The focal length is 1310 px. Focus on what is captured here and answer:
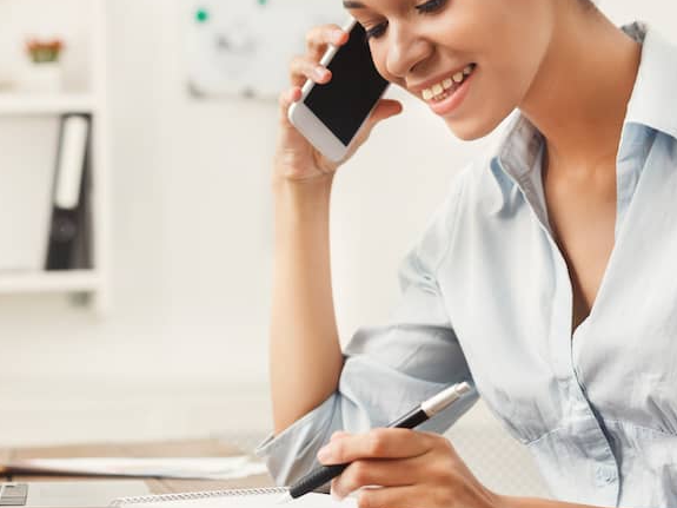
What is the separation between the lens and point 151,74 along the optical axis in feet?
8.97

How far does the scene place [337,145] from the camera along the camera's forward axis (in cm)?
131

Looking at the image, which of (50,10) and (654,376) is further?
(50,10)

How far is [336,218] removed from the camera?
2.78m

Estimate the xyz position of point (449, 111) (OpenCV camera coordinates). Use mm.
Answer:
(93, -121, 1121)

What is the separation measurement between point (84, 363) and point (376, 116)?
1517 mm

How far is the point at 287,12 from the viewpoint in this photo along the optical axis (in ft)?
9.06

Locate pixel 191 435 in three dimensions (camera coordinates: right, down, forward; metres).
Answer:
(-0.30, 0.37, 2.67)

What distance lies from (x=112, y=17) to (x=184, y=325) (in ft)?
2.18

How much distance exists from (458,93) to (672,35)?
184 centimetres

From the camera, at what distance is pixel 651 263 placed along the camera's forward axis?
106 cm

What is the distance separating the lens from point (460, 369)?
1363mm

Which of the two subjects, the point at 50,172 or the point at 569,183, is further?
the point at 50,172

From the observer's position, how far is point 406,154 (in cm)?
279

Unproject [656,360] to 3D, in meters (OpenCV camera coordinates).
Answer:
(0.24, 0.08, 1.03)

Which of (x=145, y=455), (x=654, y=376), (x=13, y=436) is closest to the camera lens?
(x=654, y=376)

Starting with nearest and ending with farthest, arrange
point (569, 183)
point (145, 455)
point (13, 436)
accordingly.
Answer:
point (569, 183), point (145, 455), point (13, 436)

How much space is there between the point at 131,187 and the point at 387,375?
5.06 ft

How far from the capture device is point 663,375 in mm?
1031

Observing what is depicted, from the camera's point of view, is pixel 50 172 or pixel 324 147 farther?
pixel 50 172

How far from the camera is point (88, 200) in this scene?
2601 millimetres

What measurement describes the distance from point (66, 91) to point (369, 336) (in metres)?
1.52

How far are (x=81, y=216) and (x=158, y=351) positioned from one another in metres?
0.34
